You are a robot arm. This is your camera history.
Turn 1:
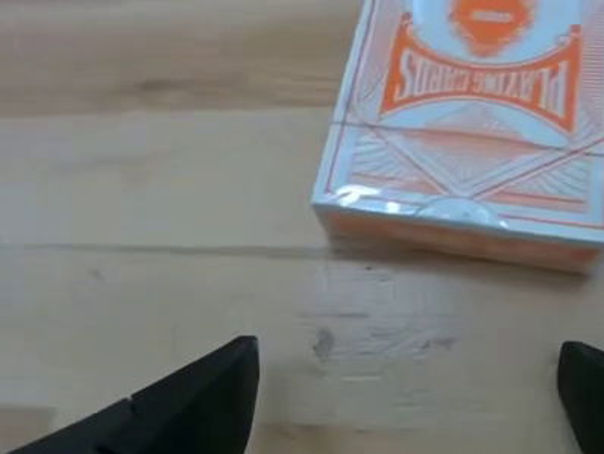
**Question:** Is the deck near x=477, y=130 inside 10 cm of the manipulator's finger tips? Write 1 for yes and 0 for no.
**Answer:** 1

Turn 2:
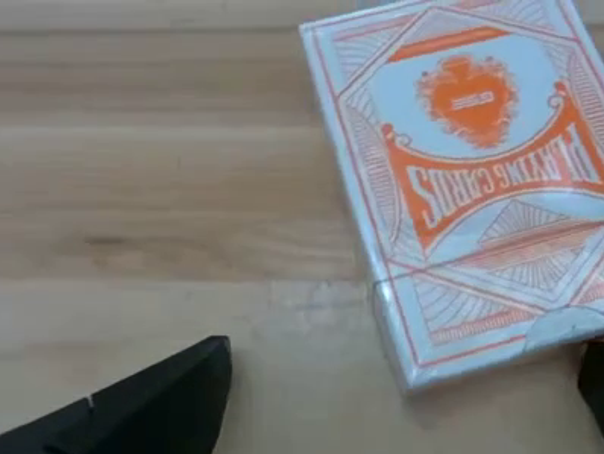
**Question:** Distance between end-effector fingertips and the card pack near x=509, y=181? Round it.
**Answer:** 4 cm

